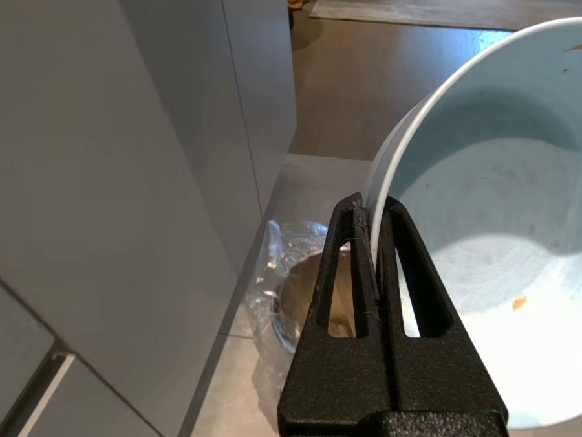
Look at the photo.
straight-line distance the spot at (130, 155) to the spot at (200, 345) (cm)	36
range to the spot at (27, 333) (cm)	34
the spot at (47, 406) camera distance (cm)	37
